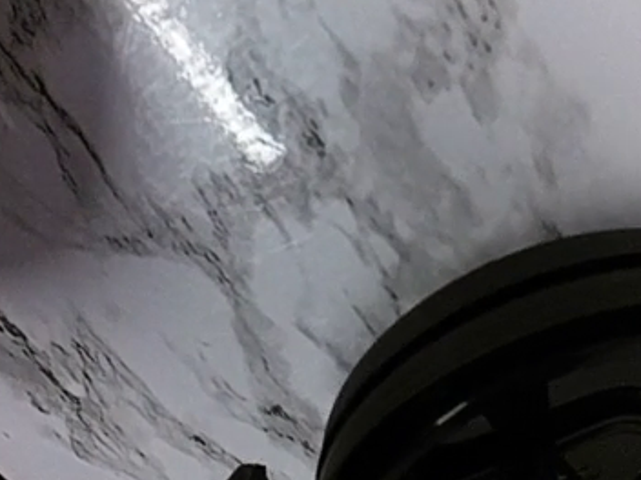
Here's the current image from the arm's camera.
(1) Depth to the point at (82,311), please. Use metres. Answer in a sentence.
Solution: The point at (82,311) has a depth from the camera of 0.124 m.
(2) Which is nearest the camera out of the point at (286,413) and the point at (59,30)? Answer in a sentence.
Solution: Between the point at (286,413) and the point at (59,30), the one more in the foreground is the point at (59,30).
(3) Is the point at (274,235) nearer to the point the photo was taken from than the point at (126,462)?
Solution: yes
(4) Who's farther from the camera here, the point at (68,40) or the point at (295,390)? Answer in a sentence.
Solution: Of the point at (68,40) and the point at (295,390), the one with the larger depth is the point at (295,390).
